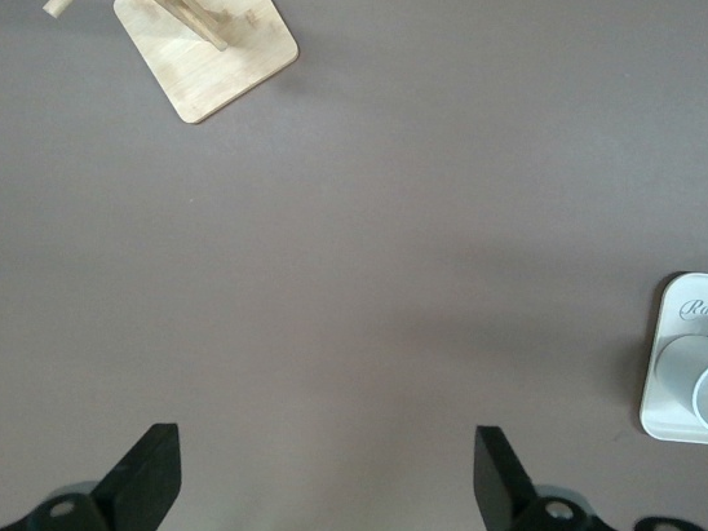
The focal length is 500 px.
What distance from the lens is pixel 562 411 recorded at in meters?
0.648

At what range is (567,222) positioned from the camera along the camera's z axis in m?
0.605

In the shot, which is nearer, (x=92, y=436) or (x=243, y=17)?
(x=243, y=17)

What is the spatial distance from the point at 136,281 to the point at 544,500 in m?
0.618

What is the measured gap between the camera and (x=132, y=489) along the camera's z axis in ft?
0.401

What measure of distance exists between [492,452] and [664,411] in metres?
0.633

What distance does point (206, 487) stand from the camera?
2.260 ft

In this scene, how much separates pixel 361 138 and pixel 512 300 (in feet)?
0.896

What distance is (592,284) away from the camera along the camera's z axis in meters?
0.617

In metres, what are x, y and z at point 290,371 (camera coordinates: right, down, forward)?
(-0.083, 0.138, 0.653)

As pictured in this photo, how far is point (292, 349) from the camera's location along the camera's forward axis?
647mm

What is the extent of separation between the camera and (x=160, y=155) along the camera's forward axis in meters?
0.610

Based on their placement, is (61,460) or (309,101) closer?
(309,101)

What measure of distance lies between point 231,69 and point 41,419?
530 mm

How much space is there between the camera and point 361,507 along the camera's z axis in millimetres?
685

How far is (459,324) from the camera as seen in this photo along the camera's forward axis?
633 mm

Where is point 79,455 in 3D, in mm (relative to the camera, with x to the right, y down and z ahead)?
(-378, 261, 687)

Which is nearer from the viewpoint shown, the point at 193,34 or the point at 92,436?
the point at 193,34

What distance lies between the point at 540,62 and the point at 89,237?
58.7cm

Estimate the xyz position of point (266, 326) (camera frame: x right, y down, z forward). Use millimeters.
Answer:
(-111, 78, 643)

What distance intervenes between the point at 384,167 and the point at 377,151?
20 millimetres
